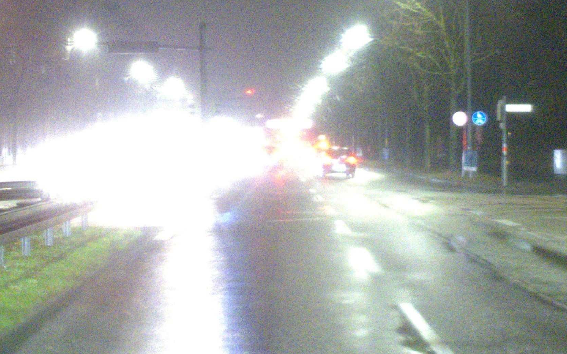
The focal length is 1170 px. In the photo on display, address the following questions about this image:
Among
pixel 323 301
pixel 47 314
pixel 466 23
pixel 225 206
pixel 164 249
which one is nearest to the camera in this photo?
pixel 47 314

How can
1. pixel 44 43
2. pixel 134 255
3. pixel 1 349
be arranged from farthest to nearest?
pixel 44 43, pixel 134 255, pixel 1 349

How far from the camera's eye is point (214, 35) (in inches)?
1784

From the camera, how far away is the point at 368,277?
45.5 ft

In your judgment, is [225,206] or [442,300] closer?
[442,300]

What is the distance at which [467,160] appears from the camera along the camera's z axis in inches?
2078

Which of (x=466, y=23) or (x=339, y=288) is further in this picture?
(x=466, y=23)

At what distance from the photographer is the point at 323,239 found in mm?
18868

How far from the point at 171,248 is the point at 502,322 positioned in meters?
7.83

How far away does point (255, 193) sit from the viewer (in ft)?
138

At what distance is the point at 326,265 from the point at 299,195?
2715 cm

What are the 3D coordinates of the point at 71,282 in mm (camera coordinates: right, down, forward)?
(-2135, 1058, 11816)

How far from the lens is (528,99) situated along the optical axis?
45806mm

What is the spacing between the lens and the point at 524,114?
4582 centimetres

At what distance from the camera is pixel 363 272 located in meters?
14.6

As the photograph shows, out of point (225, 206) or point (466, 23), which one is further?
point (466, 23)

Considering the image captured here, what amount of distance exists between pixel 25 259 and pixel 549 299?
5905mm

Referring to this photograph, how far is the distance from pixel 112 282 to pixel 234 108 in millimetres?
29157

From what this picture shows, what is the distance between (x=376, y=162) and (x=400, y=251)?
132ft

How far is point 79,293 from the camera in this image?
11604mm

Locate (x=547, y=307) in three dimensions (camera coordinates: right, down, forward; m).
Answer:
(2.57, 1.26, 11.36)

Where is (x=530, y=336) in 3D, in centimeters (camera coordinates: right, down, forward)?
(206, 132, 973)

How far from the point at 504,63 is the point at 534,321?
42795mm
